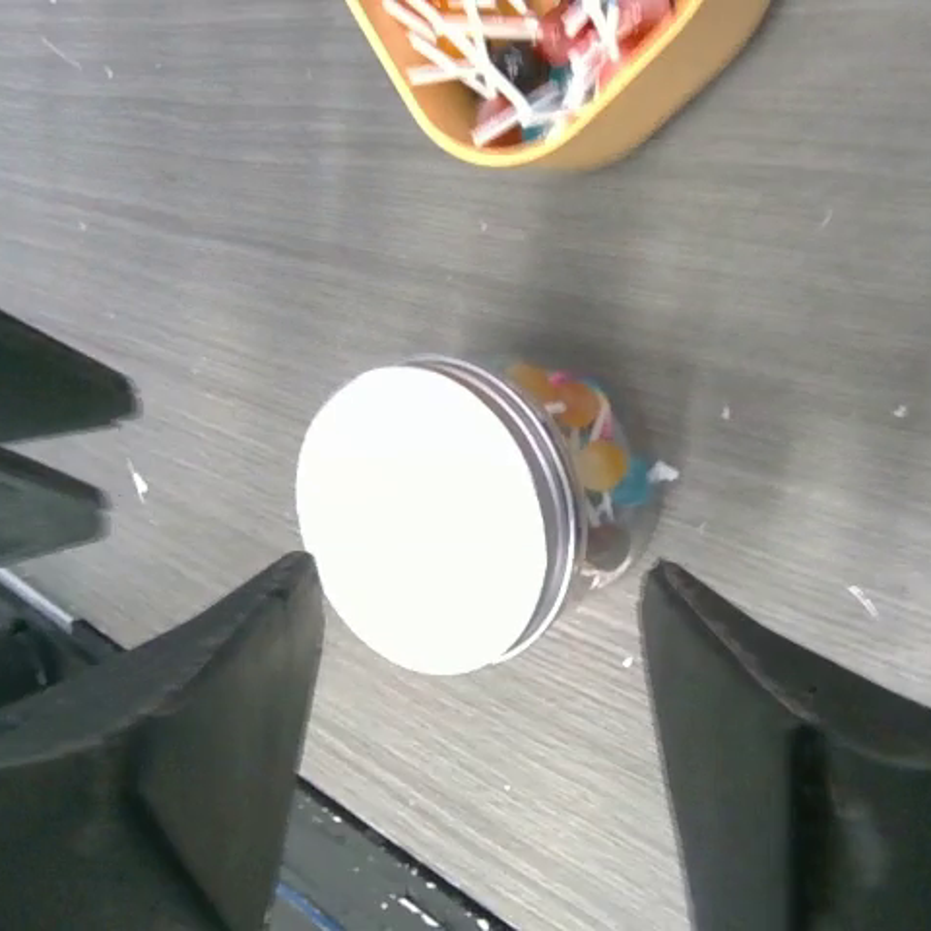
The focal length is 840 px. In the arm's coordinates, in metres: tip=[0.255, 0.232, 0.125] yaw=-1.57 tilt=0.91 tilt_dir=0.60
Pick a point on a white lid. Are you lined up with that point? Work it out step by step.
White lid: at (417, 503)
Where the gripper would land if lowered straight down: (715, 487)
Gap right in the picture ≈ -0.051 m
Gap up in the picture ≈ 0.001 m
Picture right, in the arm's axes = (cos(yaw), sin(yaw)) = (cos(-1.57), sin(-1.57)) = (0.001, -1.000)
Picture up, in the arm's axes = (-sin(yaw), cos(yaw)) = (1.000, 0.001)
Move = gap right * picture right + gap up * picture up = -0.051 * (0.001, -1.000) + 0.001 * (1.000, 0.001) = (0.001, 0.051) m
Goal = tip + move = (0.255, 0.232) + (0.001, 0.051) = (0.256, 0.283) m
Length of the move = sqrt(0.001^2 + 0.051^2) = 0.051 m
Lined up (within 0.02 m)? 0.051 >= 0.02, so no
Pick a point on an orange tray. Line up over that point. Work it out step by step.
Orange tray: at (691, 47)
Where the gripper would land if lowered straight down: (715, 487)
Gap right in the picture ≈ 0.004 m
Gap up in the picture ≈ 0.108 m
Picture right, in the arm's axes = (cos(yaw), sin(yaw)) = (cos(-1.57), sin(-1.57)) = (0.001, -1.000)
Picture up, in the arm's axes = (-sin(yaw), cos(yaw)) = (1.000, 0.001)
Move = gap right * picture right + gap up * picture up = 0.004 * (0.001, -1.000) + 0.108 * (1.000, 0.001) = (0.108, -0.004) m
Goal = tip + move = (0.255, 0.232) + (0.108, -0.004) = (0.363, 0.228) m
Length of the move = sqrt(0.108^2 + (-0.004)^2) = 0.108 m
Lined up before the move (within 0.02 m)? 0.108 >= 0.02, so no
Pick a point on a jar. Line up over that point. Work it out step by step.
Jar: at (474, 493)
Where the gripper would land if lowered straight down: (715, 487)
Gap right in the picture ≈ -0.034 m
Gap up in the picture ≈ 0.005 m
Picture right, in the arm's axes = (cos(yaw), sin(yaw)) = (cos(-1.57), sin(-1.57)) = (0.001, -1.000)
Picture up, in the arm's axes = (-sin(yaw), cos(yaw)) = (1.000, 0.001)
Move = gap right * picture right + gap up * picture up = -0.034 * (0.001, -1.000) + 0.005 * (1.000, 0.001) = (0.005, 0.034) m
Goal = tip + move = (0.255, 0.232) + (0.005, 0.034) = (0.260, 0.266) m
Length of the move = sqrt(0.005^2 + 0.034^2) = 0.034 m
Lined up before the move (within 0.02 m)? 0.034 >= 0.02, so no
